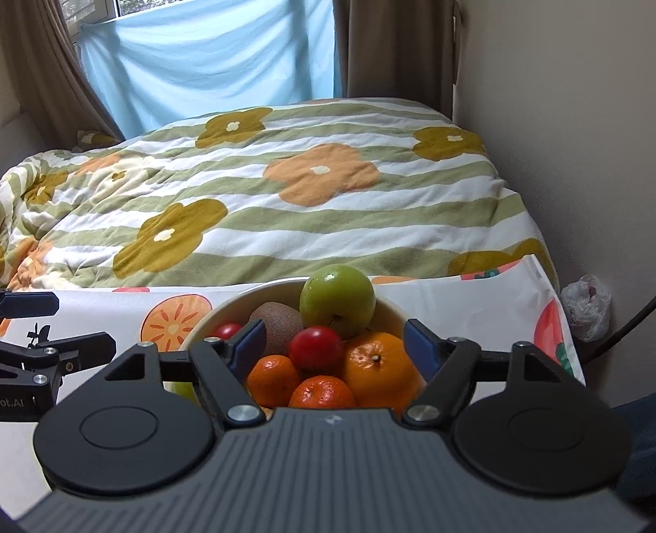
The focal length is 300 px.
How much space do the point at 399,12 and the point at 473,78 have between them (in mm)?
406

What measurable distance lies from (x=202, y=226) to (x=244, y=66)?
3.289 feet

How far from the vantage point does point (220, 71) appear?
47.09 inches

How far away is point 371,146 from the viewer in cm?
83.0

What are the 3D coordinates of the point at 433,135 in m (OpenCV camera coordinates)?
(0.311, -0.357, 0.856)

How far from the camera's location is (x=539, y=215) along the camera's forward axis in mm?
763

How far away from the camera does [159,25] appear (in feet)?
3.136

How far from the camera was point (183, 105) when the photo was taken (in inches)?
49.96

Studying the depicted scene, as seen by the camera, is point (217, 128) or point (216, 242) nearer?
point (216, 242)

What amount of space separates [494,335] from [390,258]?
1.008ft

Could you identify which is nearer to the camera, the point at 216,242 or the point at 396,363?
the point at 396,363

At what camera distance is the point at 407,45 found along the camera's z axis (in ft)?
3.460

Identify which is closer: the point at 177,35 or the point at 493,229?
the point at 493,229

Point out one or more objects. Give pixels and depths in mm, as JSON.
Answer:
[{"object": "cream bowl", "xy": [230, 306], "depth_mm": 237}, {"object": "green apple", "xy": [337, 301], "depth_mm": 197}, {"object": "kiwi", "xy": [277, 324], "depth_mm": 217}, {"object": "plastic bag", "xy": [586, 308], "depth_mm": 511}, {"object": "green-striped flower quilt", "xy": [287, 189], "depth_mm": 705}, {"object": "red fruit", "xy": [316, 349], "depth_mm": 178}]

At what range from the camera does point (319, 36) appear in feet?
3.764

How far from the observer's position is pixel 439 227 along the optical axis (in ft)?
1.912

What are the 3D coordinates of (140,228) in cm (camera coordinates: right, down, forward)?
(-49.1, -6.0, 67.5)

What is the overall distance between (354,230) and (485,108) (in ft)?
2.601
